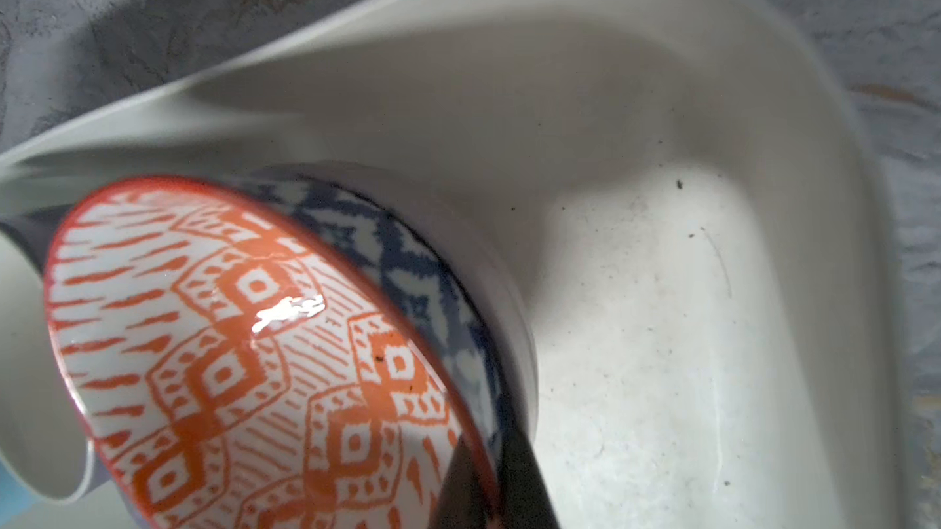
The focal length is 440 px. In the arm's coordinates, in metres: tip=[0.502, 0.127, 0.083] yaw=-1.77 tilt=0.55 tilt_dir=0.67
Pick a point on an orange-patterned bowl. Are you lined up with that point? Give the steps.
Orange-patterned bowl: at (276, 414)
Spot straight below the gripper: (567, 336)
Gap right in the picture ≈ -0.070 m
Gap up in the picture ≈ -0.011 m
Picture right, in the arm's axes = (cos(yaw), sin(yaw)) = (cos(-1.77), sin(-1.77)) = (-0.198, -0.980)
Picture up, in the arm's axes = (-sin(yaw), cos(yaw)) = (0.980, -0.198)
Move = gap right · picture right + gap up · picture up = -0.070 · (-0.198, -0.980) + (-0.011) · (0.980, -0.198) = (0.003, 0.071) m
New position = tip + move = (0.502, 0.127) + (0.003, 0.071) = (0.505, 0.198) m
Length of the move = √(0.003² + 0.071²) = 0.071 m
Lined up (within 0.02 m)? 0.071 ≥ 0.02, so no
